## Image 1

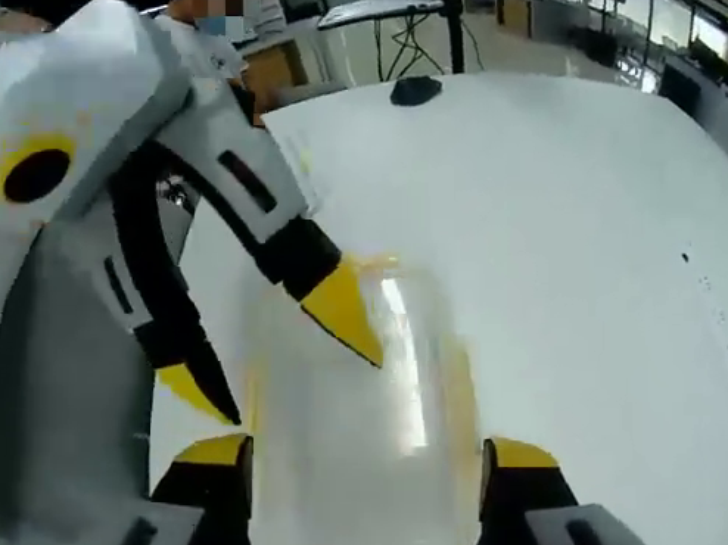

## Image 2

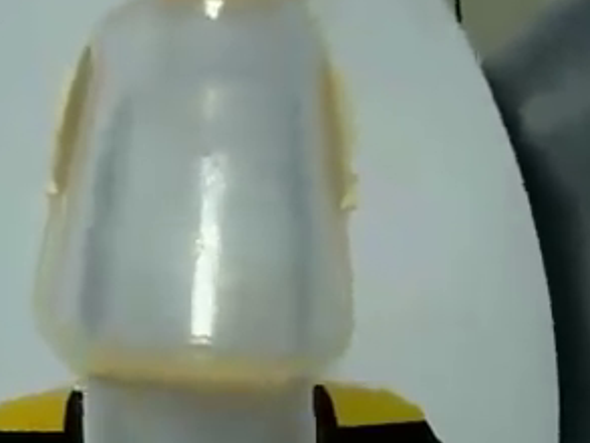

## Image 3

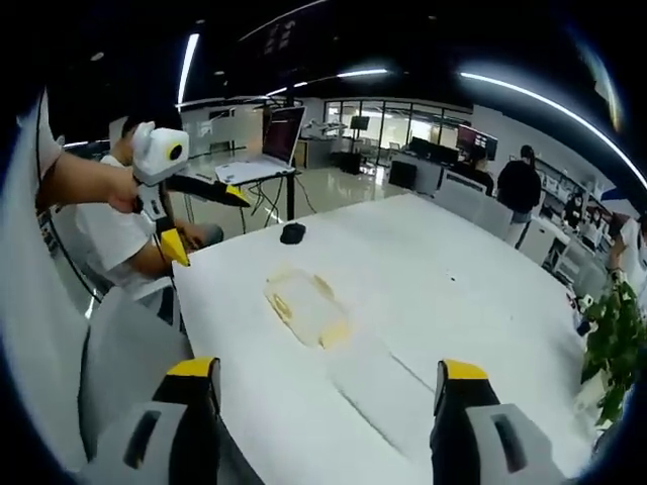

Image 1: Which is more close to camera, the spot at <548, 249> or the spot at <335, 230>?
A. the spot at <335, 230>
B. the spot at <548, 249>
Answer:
B
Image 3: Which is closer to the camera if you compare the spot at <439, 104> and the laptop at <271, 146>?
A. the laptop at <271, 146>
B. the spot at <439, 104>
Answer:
A
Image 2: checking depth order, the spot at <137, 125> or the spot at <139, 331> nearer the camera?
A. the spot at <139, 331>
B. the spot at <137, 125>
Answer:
A
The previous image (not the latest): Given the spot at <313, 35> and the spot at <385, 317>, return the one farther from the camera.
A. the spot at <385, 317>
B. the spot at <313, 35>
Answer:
B
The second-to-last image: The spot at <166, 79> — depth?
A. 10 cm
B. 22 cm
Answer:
B
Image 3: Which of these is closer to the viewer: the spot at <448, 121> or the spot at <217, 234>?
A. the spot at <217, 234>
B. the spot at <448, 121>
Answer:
A
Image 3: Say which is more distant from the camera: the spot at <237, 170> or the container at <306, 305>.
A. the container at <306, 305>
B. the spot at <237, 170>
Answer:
B
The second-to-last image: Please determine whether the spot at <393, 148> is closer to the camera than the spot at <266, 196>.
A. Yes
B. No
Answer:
B
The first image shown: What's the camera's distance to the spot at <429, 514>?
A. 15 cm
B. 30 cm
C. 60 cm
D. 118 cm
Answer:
A
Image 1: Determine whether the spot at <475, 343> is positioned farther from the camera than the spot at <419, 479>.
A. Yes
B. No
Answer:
A
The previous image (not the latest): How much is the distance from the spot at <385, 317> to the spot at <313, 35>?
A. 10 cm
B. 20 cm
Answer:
B
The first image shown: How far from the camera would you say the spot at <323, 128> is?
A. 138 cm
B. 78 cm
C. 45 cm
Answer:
C
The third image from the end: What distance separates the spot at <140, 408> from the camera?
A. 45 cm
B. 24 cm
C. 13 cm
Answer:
B
